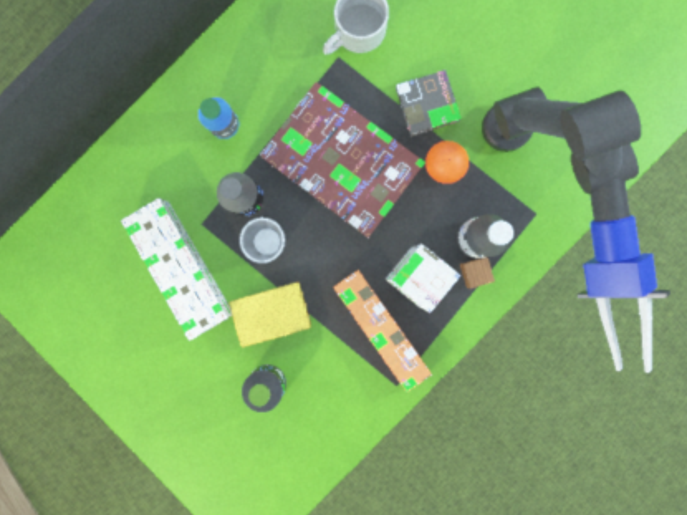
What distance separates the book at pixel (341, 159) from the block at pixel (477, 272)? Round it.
My estimate is 1 foot.
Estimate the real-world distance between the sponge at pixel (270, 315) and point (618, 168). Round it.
I'd say 2 feet.
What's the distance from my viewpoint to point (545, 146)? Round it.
About 4 feet from the camera.
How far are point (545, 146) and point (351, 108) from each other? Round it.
approx 1 foot
